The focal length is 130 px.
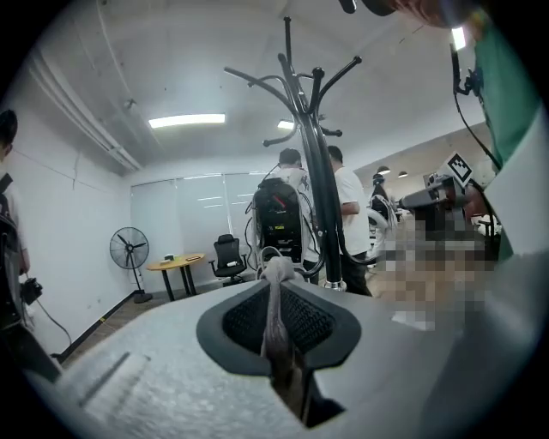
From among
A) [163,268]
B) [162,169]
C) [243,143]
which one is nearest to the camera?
[163,268]

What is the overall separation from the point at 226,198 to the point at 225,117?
66.29 inches

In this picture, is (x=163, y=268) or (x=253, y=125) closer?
(x=163, y=268)

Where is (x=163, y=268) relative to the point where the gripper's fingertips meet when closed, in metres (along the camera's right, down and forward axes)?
(-1.595, 0.703, 1.321)

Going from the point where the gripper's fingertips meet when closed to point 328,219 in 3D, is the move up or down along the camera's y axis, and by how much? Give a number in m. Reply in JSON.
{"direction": "up", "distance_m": 0.045}

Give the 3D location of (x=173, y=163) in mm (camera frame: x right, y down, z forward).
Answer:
(-2342, -1226, 2429)

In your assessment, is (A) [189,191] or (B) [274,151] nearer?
(A) [189,191]

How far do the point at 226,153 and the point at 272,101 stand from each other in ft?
5.456

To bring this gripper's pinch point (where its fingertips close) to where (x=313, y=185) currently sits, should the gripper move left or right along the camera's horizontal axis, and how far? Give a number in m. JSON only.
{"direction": "right", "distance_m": 0.074}

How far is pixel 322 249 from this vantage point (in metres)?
0.256

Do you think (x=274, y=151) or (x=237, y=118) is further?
(x=274, y=151)

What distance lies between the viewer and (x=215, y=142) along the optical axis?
286.4 centimetres

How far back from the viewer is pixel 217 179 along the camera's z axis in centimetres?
284.3

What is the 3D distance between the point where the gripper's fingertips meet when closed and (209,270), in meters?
2.968

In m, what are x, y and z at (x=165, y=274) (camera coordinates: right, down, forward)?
(-1.780, 0.960, 1.621)

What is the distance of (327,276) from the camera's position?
0.254 m

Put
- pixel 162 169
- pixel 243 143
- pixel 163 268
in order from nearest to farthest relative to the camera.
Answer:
pixel 163 268 < pixel 162 169 < pixel 243 143

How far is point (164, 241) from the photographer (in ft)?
7.215

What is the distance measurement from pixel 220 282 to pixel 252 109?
3.934m

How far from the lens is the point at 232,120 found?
101.19 inches

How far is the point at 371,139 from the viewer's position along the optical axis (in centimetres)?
265.2

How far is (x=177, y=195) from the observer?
242.1 centimetres

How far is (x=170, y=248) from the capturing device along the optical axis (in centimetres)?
223.3

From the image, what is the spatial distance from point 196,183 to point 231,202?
0.934 metres

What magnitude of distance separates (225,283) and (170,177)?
262.7 centimetres

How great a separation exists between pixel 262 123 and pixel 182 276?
3.864m

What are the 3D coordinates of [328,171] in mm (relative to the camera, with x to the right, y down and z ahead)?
(112, -94, 251)
